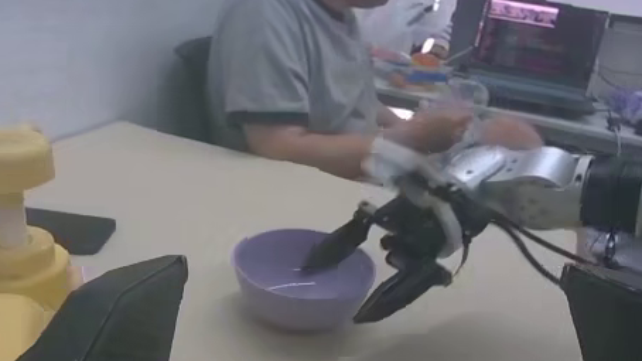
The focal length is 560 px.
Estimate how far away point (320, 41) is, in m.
0.95
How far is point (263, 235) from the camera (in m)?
0.52
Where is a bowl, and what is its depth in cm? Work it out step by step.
Pixel: (303, 278)
Edges: (236, 279), (375, 279)
Span in pixels = 375 − 236 = 139 px
Actual span ≈ 12.0 cm
Depth = focal length × actual span / span in pixels = 560 × 12.0 / 139 = 48.3 cm
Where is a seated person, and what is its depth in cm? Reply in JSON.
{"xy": [311, 46], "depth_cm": 95.6}
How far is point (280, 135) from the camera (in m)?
0.93
